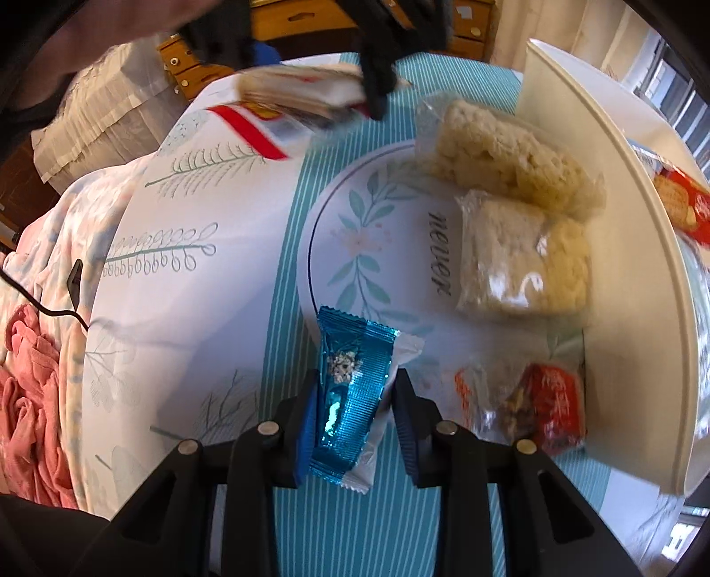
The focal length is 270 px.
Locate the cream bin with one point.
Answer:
[621, 200]

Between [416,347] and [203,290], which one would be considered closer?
[416,347]

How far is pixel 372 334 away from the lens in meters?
0.106

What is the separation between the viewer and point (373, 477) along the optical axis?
0.106 metres

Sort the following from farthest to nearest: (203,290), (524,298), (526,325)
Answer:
(203,290) → (526,325) → (524,298)

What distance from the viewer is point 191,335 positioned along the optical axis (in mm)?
147

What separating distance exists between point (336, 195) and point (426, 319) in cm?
9.6

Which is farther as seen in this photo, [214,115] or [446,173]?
[214,115]

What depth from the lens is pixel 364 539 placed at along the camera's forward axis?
0.348 ft

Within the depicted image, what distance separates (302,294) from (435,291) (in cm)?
7.2

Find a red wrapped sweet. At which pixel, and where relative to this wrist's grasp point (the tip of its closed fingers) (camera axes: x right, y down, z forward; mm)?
(550,409), offset (82, 8, -42)

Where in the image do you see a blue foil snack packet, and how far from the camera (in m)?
(351, 355), 0.105 m

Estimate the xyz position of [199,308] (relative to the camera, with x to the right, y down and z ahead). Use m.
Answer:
(-0.099, 0.002, 0.151)

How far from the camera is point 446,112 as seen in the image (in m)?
0.106

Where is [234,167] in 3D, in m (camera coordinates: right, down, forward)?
(-0.099, -0.112, 0.184)

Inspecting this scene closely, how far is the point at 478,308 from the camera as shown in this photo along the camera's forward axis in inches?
4.71

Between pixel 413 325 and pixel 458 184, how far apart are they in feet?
0.317

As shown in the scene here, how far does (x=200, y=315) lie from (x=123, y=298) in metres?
0.096

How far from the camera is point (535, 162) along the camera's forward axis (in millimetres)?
99

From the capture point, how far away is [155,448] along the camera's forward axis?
0.127m
